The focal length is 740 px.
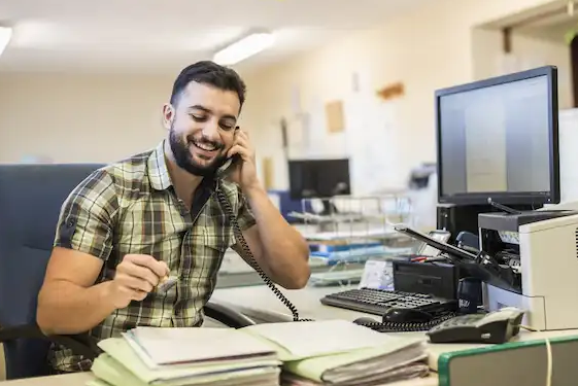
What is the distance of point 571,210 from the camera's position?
1467 millimetres

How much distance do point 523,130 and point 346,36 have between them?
4.71 meters

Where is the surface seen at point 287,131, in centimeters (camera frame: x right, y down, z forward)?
(-1, -62, 746)

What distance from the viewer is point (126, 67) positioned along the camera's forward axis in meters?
7.31

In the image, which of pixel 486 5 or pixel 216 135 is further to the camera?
pixel 486 5

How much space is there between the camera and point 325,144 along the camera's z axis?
671 cm

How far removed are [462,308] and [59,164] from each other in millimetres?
1025

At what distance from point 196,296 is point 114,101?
6.35 m

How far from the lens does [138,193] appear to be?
1.65 metres

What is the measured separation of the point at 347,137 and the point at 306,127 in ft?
2.78

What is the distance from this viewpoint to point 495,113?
1.72 m

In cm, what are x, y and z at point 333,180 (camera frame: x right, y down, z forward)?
(27, -7, 446)

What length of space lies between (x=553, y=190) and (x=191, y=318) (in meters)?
0.85

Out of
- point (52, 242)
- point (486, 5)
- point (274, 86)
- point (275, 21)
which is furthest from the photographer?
point (274, 86)

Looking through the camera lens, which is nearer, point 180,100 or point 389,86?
point 180,100

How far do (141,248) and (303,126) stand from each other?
5.56 meters

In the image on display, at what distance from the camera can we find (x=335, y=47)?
21.1 ft

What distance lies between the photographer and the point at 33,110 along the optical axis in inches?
293

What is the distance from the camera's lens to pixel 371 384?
111 cm

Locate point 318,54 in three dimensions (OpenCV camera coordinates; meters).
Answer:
(0.27, -1.26, 6.70)

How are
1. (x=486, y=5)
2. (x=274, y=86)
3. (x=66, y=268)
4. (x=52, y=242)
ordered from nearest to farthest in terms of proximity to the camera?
(x=66, y=268) < (x=52, y=242) < (x=486, y=5) < (x=274, y=86)

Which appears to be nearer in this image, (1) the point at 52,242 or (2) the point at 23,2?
(1) the point at 52,242

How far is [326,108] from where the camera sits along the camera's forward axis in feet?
21.8
